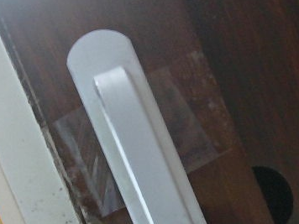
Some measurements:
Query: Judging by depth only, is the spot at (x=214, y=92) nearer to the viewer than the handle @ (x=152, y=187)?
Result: nope
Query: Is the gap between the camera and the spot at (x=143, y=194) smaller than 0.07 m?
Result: nope
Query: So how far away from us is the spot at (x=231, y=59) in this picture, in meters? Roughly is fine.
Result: The depth is 0.22 m.
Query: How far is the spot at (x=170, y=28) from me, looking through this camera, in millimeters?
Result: Depth: 191 mm.
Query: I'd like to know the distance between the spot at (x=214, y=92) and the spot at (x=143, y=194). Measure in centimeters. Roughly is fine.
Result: My estimate is 7 cm.
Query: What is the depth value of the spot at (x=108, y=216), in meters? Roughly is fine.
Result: Roughly 0.19 m from the viewpoint.
